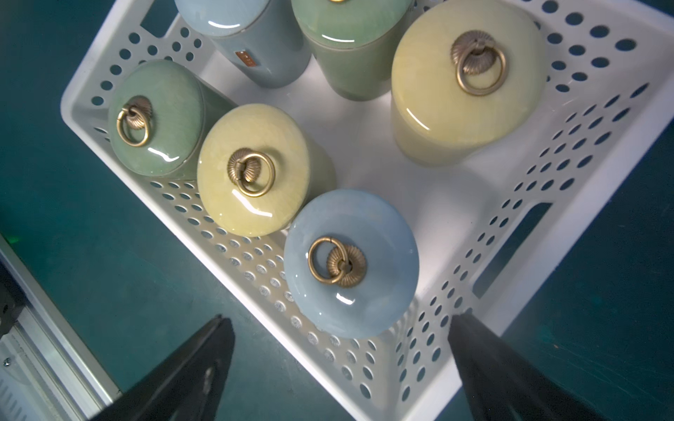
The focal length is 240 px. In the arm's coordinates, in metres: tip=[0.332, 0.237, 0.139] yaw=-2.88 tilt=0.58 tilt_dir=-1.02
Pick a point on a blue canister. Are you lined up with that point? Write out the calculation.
Blue canister: at (354, 294)
Spot straight below the gripper: (349, 306)
Offset right in the image ~ 0.003 m
Offset up in the image ~ 0.007 m
Image right, in the arm's axes = (cos(yaw), sin(yaw)) = (cos(-2.88), sin(-2.88)) = (-0.966, -0.259)
Image up, in the arm's axes = (-sin(yaw), cos(yaw)) = (0.259, -0.966)
Move = offset right * image right + offset up * image up = 0.003 * (-0.966, -0.259) + 0.007 * (0.259, -0.966) = (-0.001, -0.008) m
New position = tip + move = (0.332, 0.237) + (-0.001, -0.008) = (0.331, 0.229) m
Distance to move = sqrt((-0.001)**2 + (-0.008)**2) = 0.008 m
Lined up (within 0.02 m)? 0.008 < 0.02, so yes
